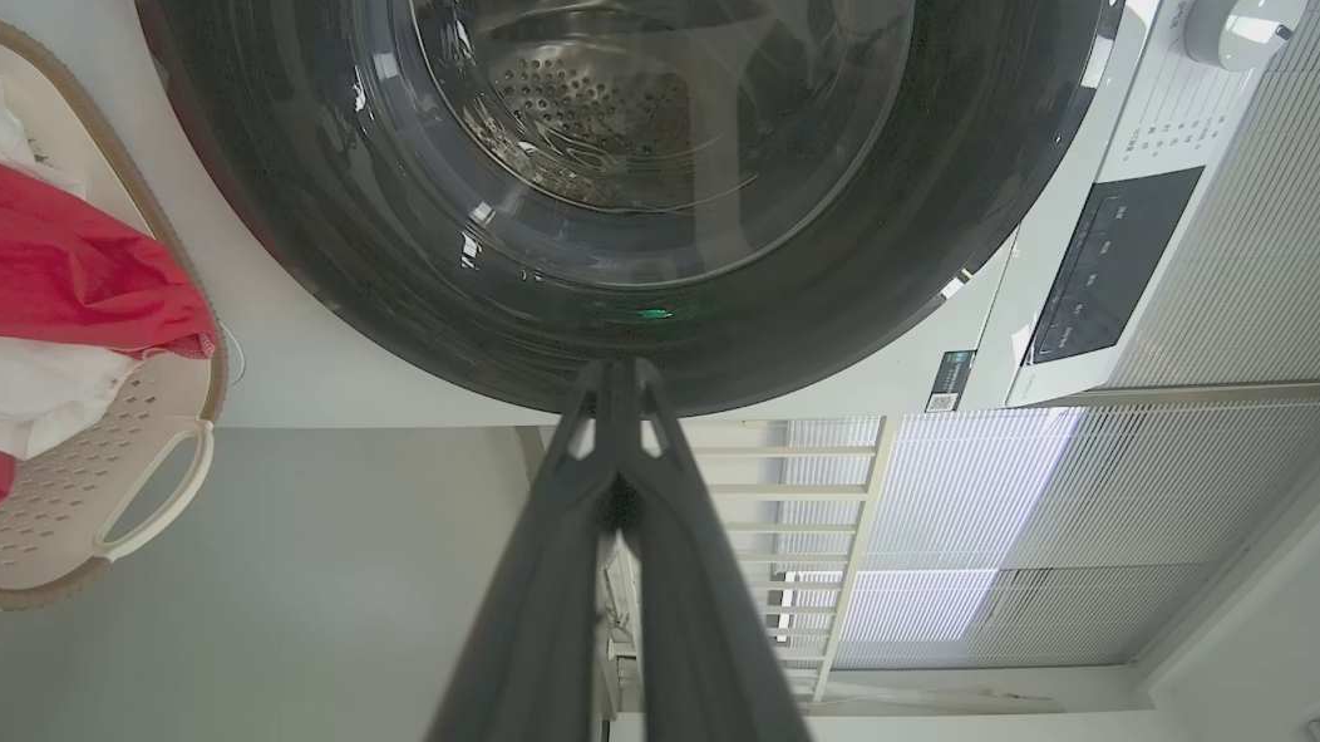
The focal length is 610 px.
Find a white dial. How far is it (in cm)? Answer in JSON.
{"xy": [1242, 15], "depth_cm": 30.1}
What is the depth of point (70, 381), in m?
0.356
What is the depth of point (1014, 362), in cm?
41.7
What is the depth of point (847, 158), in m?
0.367
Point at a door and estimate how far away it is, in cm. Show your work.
Location: (1005, 163)
Edges: (183, 126), (1072, 126)
Span in the image = 1072 - 183 = 889 px
Actual span ≈ 48.6 cm
Distance = focal length × actual span / span in the image = 610 × 48.6 / 889 = 33.3 cm
